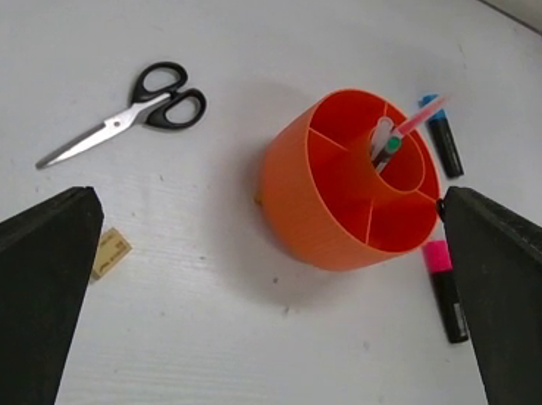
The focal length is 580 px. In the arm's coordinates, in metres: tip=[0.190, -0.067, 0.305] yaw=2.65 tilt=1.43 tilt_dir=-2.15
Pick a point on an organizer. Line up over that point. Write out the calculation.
Organizer: at (310, 157)
Going straight down, the gripper lands at: (36, 352)
Offset right in the picture: about 0.172 m
Offset up in the picture: about 0.160 m
Picture right, in the arm's axes = (cos(yaw), sin(yaw)) = (cos(2.65), sin(2.65)) = (-0.882, 0.472)
Picture up, in the arm's axes = (-sin(yaw), cos(yaw)) = (-0.472, -0.882)
Move = offset right * picture right + offset up * picture up = 0.172 * (-0.882, 0.472) + 0.160 * (-0.472, -0.882) = (-0.227, -0.060) m
Target = tip + move = (0.190, -0.067) + (-0.227, -0.060) = (-0.037, -0.127) m
Length of the move = sqrt((-0.227)^2 + (-0.060)^2) = 0.235 m
Lined up before moving (within 0.02 m)? 0.235 >= 0.02, so no
